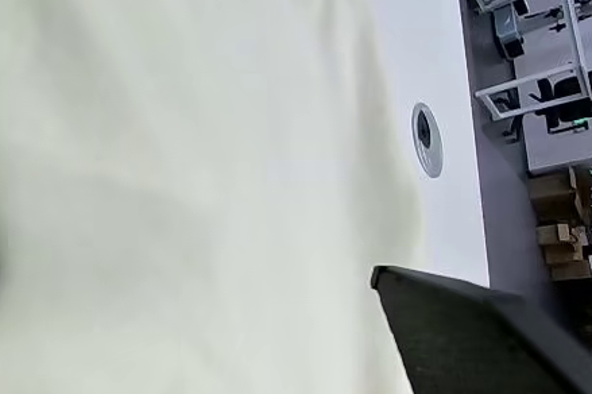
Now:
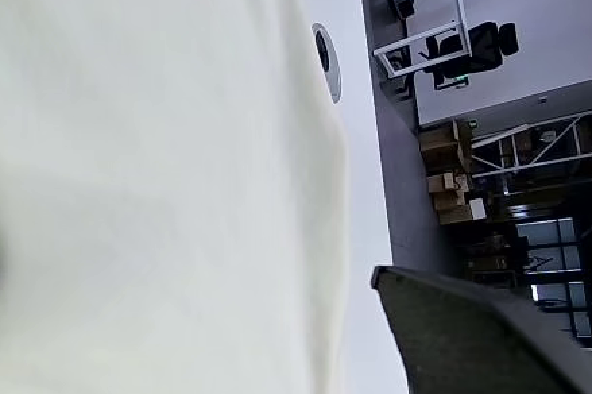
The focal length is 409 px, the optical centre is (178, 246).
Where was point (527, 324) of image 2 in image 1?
on the gripper
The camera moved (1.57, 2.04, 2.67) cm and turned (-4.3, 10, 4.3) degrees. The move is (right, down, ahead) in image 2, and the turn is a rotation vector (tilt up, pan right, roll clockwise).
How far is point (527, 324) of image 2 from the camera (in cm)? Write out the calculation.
Match in image 1: it moves with the camera, so can't triangulate
Depth by eye ≈ 5.8 cm
